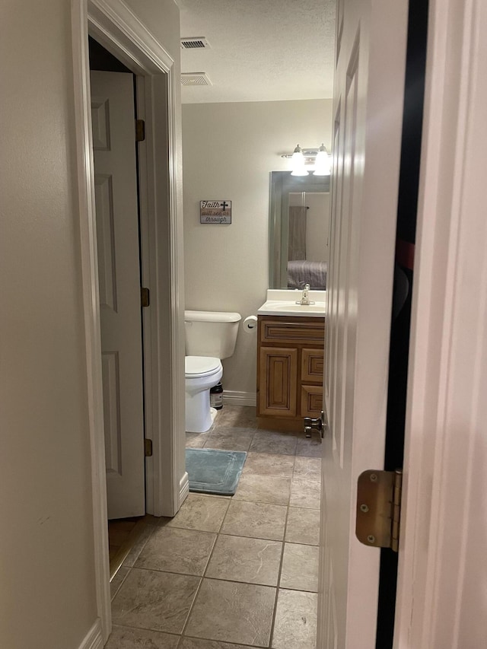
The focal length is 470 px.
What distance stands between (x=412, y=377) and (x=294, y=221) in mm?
3370

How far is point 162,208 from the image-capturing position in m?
2.14

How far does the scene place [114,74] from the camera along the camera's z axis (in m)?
2.05

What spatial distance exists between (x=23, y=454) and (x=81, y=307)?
0.46m

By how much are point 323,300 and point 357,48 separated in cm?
318

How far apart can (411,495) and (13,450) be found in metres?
0.99

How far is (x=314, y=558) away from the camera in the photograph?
206 centimetres

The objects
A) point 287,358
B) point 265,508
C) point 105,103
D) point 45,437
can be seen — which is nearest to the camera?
point 45,437

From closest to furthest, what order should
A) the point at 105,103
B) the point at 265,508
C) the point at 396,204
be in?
1. the point at 396,204
2. the point at 105,103
3. the point at 265,508

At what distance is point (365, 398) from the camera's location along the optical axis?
50cm

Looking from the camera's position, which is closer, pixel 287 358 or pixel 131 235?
pixel 131 235

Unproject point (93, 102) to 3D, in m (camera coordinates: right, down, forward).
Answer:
(-0.66, -0.97, 2.08)

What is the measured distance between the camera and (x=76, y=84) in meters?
1.33

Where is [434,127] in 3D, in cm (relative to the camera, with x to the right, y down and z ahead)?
(17, -17, 41)

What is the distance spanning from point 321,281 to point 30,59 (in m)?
2.85

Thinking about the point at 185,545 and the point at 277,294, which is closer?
the point at 185,545

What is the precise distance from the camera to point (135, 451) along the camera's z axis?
7.55ft

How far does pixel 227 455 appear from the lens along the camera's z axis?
9.97ft

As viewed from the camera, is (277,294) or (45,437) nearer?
(45,437)

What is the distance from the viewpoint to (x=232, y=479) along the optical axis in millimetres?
2727

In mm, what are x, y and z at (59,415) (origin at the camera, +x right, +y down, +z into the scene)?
(-518, 257, 1337)

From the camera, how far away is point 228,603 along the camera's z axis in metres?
1.82

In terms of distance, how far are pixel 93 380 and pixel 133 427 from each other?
33.4 inches
